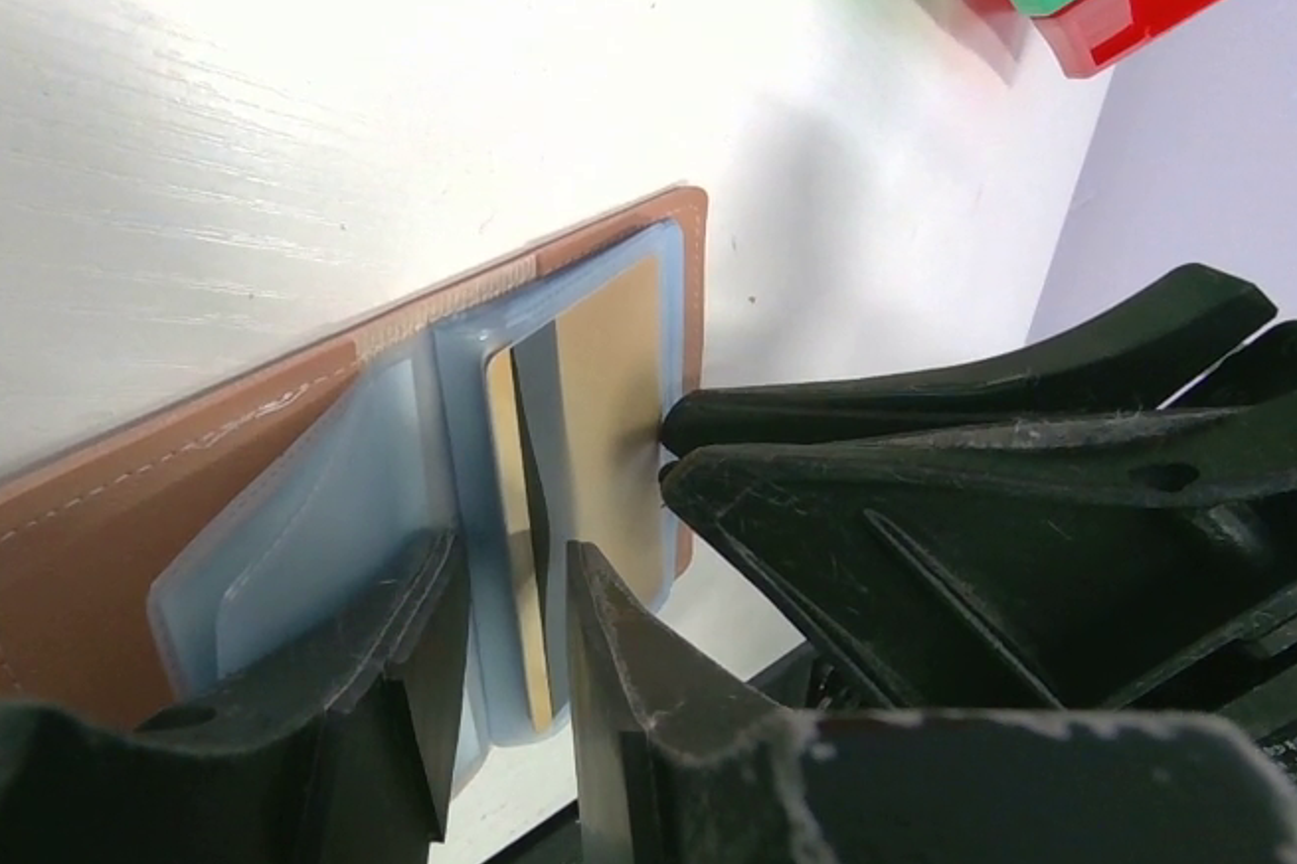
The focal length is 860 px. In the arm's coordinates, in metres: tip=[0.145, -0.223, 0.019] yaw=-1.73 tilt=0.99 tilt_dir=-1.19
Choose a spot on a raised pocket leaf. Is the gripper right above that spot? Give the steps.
Raised pocket leaf: at (481, 469)
Where the gripper would land: (495, 546)
Error right in the image ≈ -0.001 m
Error up in the image ≈ 0.015 m
Image right, in the arm's axes = (cos(yaw), sin(yaw)) = (cos(-1.73), sin(-1.73)) = (-0.159, -0.987)
Image up, in the arm's axes = (-sin(yaw), cos(yaw)) = (0.987, -0.159)
Move = error right · image right + error up · image up = -0.001 · (-0.159, -0.987) + 0.015 · (0.987, -0.159) = (0.015, -0.001) m
Target = tip + move = (0.145, -0.223) + (0.015, -0.001) = (0.160, -0.224) m
Distance to move = √(0.015² + (-0.001)²) = 0.015 m
Lined up (within 0.02 m)? 0.015 < 0.02, so yes
